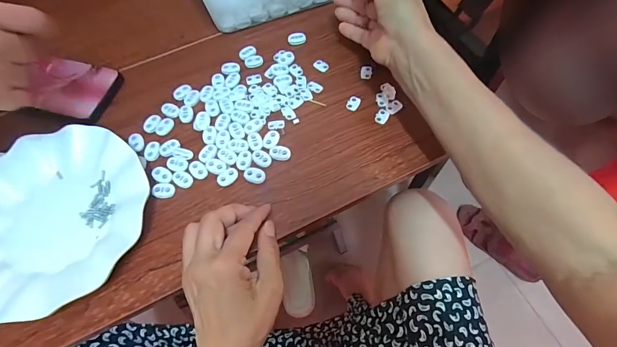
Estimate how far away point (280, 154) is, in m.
0.365
